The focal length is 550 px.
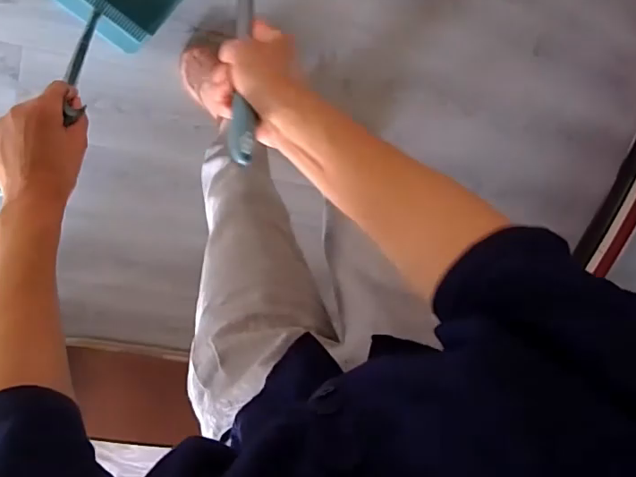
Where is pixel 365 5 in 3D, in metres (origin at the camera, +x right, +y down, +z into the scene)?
(0.112, -0.504, 1.126)

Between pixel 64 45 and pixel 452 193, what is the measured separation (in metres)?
0.904

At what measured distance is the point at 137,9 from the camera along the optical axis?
37.86 inches

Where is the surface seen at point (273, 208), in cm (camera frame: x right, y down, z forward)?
(-6.3, -4.3, 78.0)

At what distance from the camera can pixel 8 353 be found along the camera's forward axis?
0.332 meters

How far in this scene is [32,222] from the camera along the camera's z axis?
0.378 metres

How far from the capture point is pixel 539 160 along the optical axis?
4.917ft

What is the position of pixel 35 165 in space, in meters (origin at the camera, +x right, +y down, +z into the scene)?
(-0.222, -0.054, 0.390)

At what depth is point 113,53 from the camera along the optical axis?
0.986 meters

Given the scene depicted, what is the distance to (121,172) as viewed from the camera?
3.925 ft

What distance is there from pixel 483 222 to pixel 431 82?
38.85 inches

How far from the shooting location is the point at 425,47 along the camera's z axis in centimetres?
122.3

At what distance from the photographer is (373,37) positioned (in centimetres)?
117.1

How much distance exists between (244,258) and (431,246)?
1.177 feet

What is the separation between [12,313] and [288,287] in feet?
1.195

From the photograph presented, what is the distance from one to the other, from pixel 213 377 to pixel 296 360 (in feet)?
0.425

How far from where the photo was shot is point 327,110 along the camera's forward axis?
1.287 ft

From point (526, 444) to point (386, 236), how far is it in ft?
0.615
